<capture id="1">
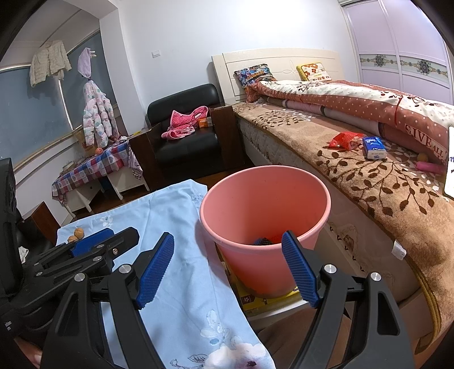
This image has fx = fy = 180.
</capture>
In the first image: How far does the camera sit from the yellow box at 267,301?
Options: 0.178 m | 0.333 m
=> 0.333 m
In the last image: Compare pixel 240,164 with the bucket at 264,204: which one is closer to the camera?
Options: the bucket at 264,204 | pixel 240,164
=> the bucket at 264,204
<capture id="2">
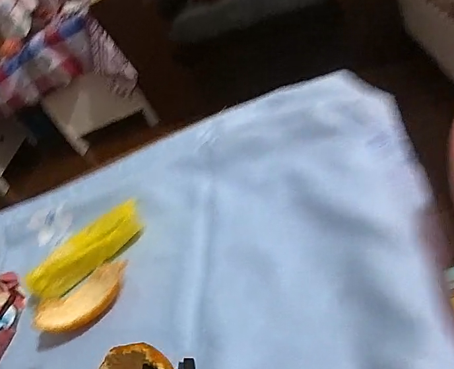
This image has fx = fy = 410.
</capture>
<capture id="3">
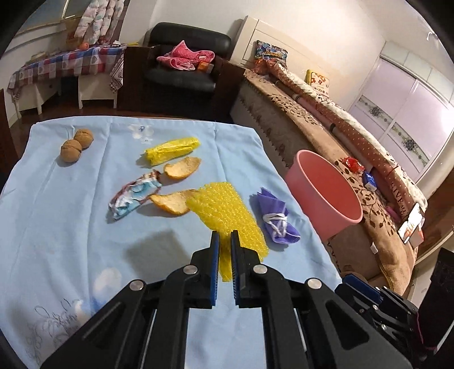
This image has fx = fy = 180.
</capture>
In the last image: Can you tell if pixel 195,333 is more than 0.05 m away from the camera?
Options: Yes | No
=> Yes
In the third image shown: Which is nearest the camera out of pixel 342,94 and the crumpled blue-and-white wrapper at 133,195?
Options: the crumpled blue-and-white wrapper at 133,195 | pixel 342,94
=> the crumpled blue-and-white wrapper at 133,195
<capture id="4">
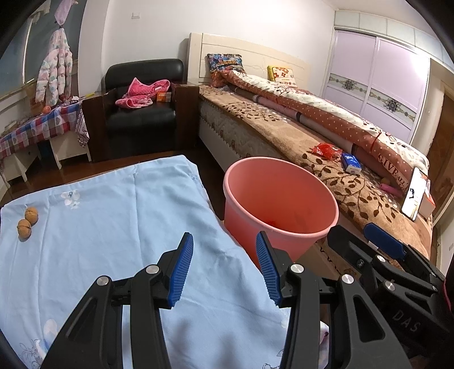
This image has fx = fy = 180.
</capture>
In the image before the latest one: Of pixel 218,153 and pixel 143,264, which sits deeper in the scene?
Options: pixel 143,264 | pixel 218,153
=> pixel 218,153
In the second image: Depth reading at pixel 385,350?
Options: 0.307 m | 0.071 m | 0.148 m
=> 0.148 m
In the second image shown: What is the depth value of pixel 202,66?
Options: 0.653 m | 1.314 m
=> 1.314 m
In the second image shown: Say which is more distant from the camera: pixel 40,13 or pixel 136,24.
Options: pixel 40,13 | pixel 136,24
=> pixel 40,13
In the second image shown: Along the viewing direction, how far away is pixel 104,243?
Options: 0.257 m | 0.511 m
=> 0.257 m
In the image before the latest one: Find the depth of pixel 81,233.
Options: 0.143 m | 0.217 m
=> 0.143 m
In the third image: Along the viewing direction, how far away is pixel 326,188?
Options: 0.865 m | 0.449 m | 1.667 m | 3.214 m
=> 0.449 m
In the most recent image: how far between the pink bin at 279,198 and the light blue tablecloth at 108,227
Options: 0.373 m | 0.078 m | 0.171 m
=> 0.373 m
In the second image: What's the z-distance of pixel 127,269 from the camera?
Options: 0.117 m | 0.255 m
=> 0.255 m
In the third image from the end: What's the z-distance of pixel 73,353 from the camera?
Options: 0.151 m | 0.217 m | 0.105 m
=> 0.217 m
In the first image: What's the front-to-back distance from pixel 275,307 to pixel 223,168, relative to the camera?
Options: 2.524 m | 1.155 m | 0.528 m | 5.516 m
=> 1.155 m
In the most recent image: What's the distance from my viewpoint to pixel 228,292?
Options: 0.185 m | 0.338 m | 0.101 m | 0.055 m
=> 0.185 m
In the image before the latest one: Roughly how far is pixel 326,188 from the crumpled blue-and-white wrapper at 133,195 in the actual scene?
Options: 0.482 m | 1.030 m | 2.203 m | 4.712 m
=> 0.482 m
